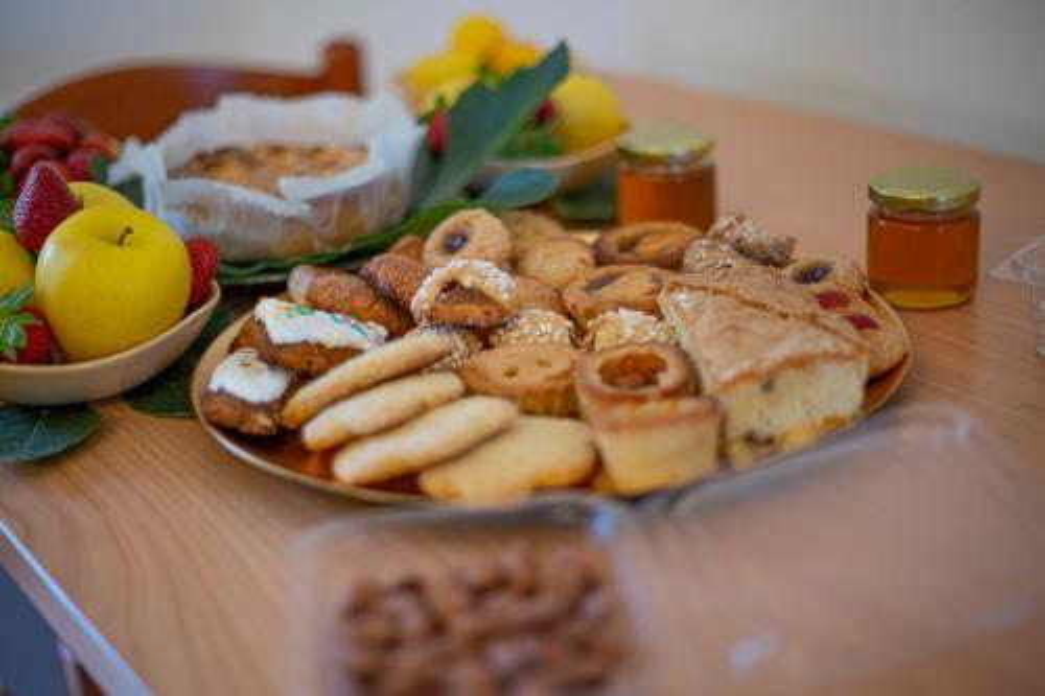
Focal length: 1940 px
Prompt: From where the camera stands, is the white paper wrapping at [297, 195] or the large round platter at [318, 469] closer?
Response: The large round platter is in front.

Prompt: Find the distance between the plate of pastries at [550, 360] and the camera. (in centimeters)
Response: 95.3 centimeters.

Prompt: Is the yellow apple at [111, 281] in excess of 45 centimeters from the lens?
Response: yes

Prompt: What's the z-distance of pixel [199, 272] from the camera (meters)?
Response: Roughly 1.063 meters from the viewpoint.

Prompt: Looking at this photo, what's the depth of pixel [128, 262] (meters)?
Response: 1.004 meters, roughly.

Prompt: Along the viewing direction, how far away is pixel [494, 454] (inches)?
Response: Estimated at 35.0 inches.

